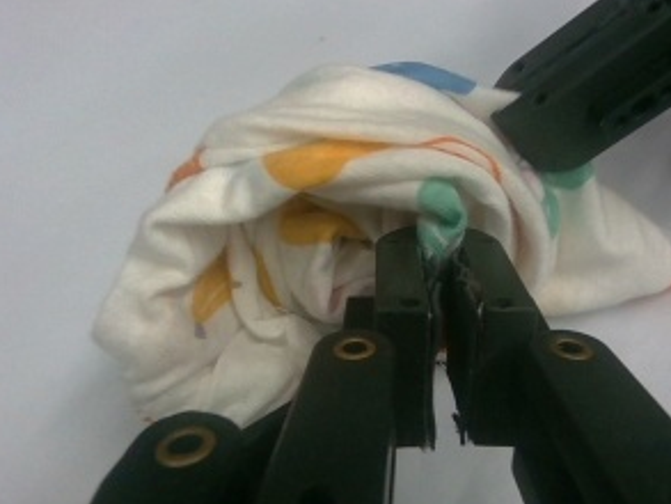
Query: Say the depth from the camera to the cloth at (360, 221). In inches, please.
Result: 3.5in or so.
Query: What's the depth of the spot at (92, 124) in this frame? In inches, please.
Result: It's roughly 7.1in from the lens.
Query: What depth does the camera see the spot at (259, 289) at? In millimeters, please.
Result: Approximately 98mm.
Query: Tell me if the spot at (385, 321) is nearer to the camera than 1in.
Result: no
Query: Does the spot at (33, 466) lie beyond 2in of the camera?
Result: yes
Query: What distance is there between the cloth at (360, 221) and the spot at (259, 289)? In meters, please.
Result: 0.025m
